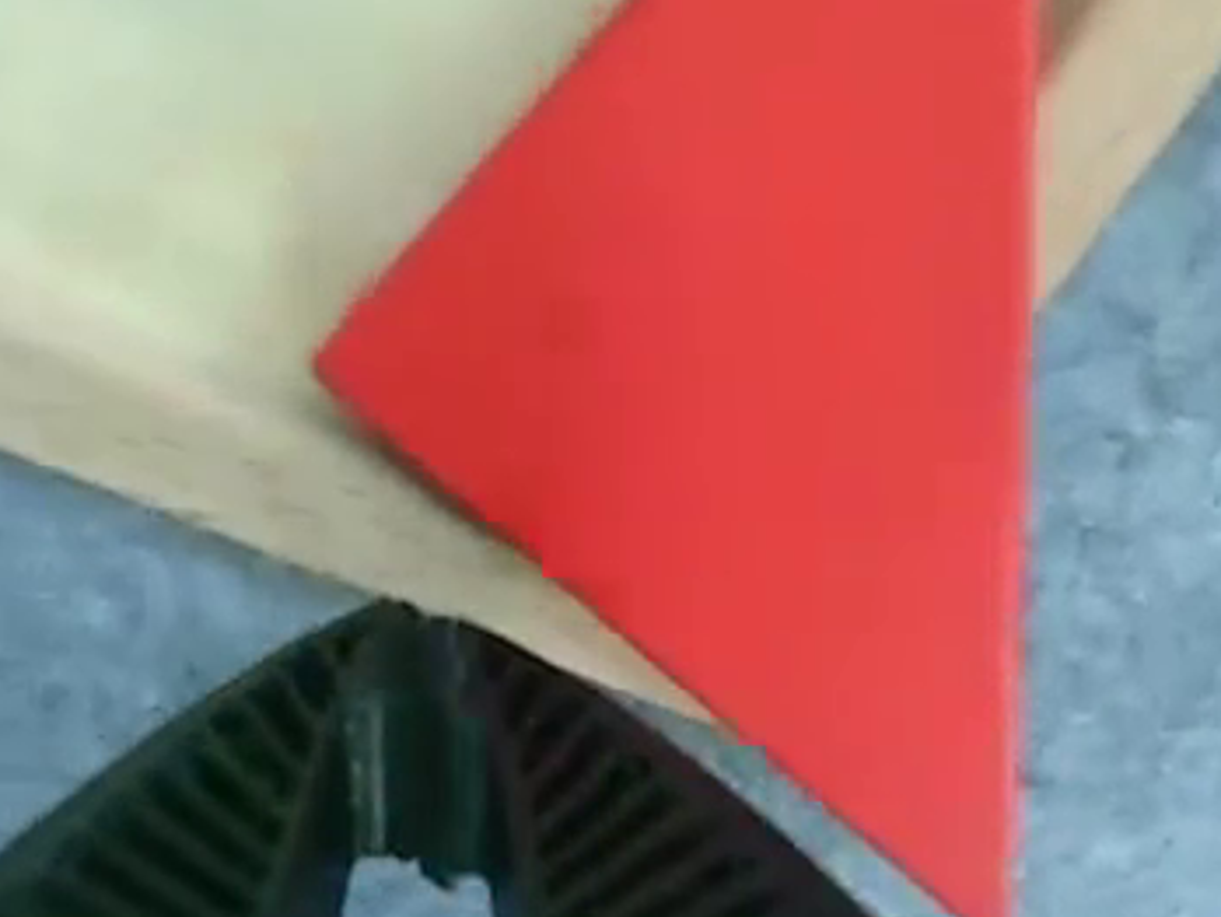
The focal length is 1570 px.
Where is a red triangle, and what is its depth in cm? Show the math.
Pixel: (708, 337)
Edge pixels: (425, 233), (1026, 252)
Size in the image = √((1026 − 425)² + (252 − 233)²) = 601 px
Real size ≈ 3.9 cm
Depth = focal length × real size / size in the image = 1570 × 3.9 / 601 = 10.2 cm
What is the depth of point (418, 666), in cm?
11.4
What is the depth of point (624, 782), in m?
0.102
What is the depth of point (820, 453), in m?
0.106
